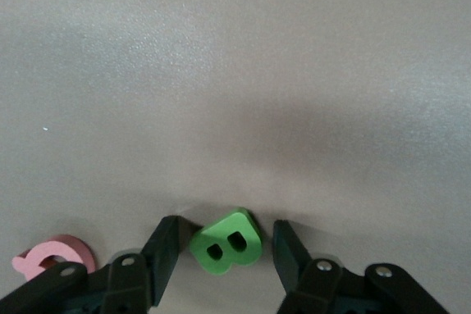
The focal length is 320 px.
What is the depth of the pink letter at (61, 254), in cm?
15.2
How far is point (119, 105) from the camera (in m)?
0.15
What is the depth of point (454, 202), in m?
0.14
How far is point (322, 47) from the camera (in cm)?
14.2
